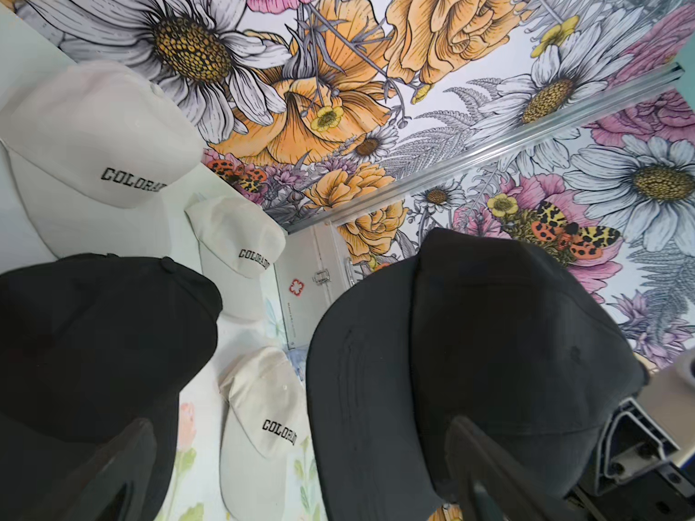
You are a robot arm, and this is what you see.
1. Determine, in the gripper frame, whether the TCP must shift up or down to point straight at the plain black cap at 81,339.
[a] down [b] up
[a] down
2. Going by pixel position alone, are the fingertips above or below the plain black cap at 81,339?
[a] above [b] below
[b] below
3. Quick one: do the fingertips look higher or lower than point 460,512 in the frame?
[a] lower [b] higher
[b] higher
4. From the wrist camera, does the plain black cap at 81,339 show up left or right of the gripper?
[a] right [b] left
[b] left
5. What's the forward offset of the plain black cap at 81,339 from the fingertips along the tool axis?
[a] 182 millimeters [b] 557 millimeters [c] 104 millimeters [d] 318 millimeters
[c] 104 millimeters
